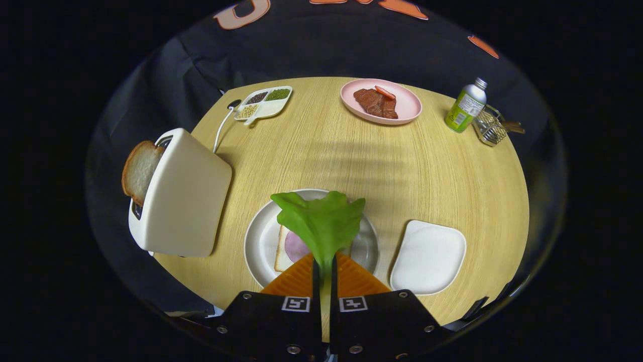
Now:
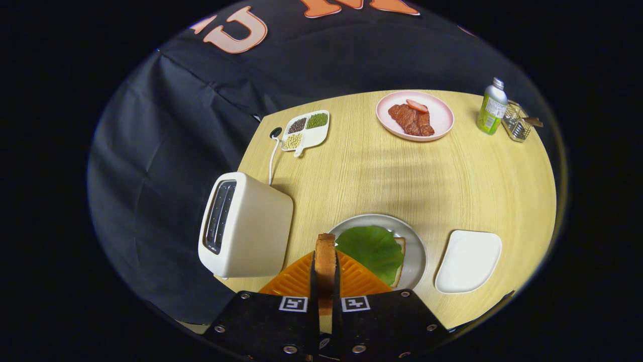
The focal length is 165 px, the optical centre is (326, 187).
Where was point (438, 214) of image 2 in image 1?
[393, 200]
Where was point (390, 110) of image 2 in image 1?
[355, 93]
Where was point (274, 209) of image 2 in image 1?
[208, 175]
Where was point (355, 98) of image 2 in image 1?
[323, 80]
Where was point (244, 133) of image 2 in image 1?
[204, 105]
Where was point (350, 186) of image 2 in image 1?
[296, 159]
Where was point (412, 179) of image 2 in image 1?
[367, 159]
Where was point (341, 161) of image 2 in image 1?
[292, 134]
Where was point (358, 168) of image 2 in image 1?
[308, 142]
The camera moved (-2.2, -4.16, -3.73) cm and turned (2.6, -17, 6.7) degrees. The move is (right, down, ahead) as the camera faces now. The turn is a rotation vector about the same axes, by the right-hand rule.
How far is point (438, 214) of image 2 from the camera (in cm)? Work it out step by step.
In image 1: (393, 200)
Lens distortion: too large to triangulate
Depth by eye ≈ 25.4 cm
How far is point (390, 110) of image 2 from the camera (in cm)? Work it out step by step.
In image 1: (355, 93)
Lens distortion: too large to triangulate
Depth by eye ≈ 38.0 cm
